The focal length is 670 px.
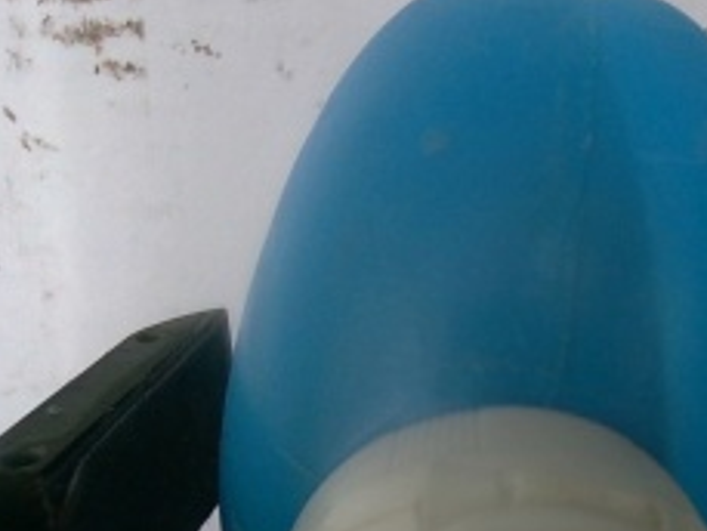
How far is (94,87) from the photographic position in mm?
207

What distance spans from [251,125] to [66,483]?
150 mm

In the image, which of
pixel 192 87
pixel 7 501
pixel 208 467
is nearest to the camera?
pixel 7 501

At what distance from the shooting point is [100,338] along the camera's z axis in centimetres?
22.3

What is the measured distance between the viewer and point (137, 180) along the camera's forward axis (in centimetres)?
21.1

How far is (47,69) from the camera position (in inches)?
8.15

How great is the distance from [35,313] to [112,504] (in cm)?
16.6

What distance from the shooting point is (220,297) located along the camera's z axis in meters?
0.22

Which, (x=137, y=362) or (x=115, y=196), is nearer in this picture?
(x=137, y=362)

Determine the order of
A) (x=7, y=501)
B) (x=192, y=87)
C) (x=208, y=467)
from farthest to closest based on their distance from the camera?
(x=192, y=87) → (x=208, y=467) → (x=7, y=501)

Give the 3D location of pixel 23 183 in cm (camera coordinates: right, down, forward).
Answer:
(-9.4, -2.3, 21.5)

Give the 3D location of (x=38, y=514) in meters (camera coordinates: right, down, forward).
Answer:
(-0.028, 0.023, 0.066)

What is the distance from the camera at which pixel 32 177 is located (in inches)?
8.42

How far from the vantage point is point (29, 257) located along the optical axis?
219 mm

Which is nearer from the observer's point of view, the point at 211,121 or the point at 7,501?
the point at 7,501

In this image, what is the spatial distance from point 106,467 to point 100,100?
6.17 inches

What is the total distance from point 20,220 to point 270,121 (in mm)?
79

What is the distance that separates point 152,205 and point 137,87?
33 mm

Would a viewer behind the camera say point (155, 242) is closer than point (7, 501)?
No

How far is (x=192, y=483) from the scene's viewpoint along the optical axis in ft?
0.29

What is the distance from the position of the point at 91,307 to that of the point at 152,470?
0.496 ft

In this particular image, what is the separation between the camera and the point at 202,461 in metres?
0.09

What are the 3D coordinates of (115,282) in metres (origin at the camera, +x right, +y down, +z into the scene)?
(-0.070, 0.006, 0.218)
